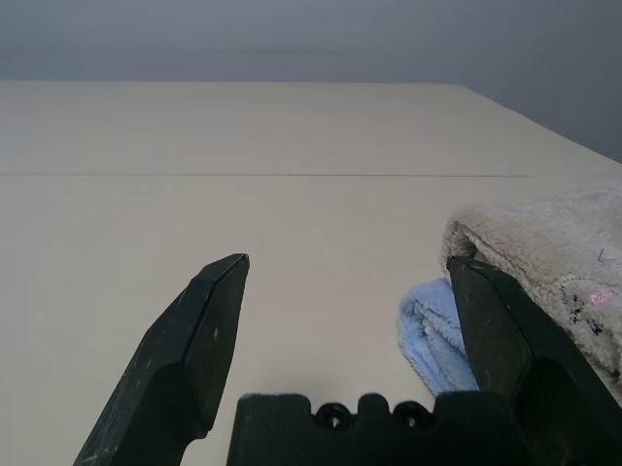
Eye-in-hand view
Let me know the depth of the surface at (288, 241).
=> Around 29.5 centimeters.
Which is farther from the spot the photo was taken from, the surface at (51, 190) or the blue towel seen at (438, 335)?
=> The surface at (51, 190) sits farther back.
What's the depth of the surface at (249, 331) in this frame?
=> About 21.1 centimeters from the camera.
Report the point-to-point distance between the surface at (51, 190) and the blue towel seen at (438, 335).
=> The distance is about 38.6 centimeters.
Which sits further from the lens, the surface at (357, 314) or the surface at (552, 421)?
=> That would be the surface at (357, 314).
